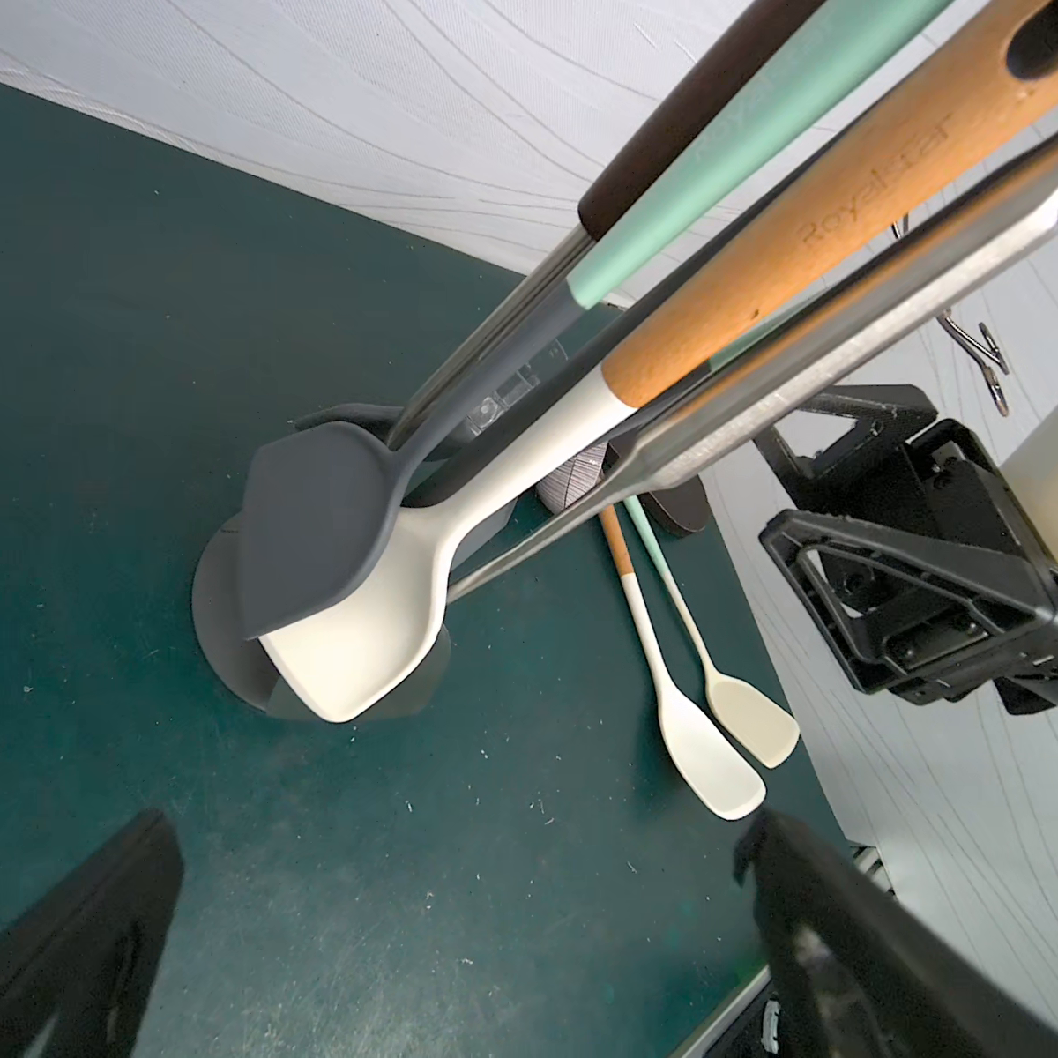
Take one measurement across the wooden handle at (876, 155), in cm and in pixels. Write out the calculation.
Actual size: about 2.0 cm
Edges: (854, 125), (914, 207)
Apparent size = sqrt((914 - 854)^2 + (207 - 125)^2) = 102 px
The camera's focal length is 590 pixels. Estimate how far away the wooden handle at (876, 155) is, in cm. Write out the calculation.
Depth = focal length * actual size / apparent size = 590 * 2.0 / 102 = 11.6 cm
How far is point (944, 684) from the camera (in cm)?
21.7
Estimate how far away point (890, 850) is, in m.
0.676
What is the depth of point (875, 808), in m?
0.684
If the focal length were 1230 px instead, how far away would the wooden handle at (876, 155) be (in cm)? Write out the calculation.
Depth = focal length * actual size / apparent size = 1230 * 2.0 / 102 = 24.1 cm
